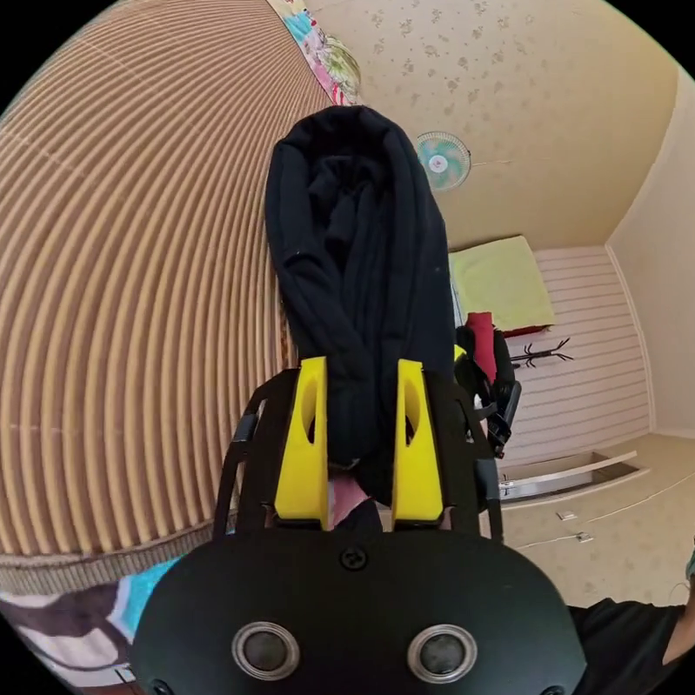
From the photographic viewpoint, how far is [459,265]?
231.4 centimetres

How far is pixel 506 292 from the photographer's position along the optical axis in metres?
2.085

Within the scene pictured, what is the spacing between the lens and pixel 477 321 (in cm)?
64.0

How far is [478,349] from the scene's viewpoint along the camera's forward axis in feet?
1.999
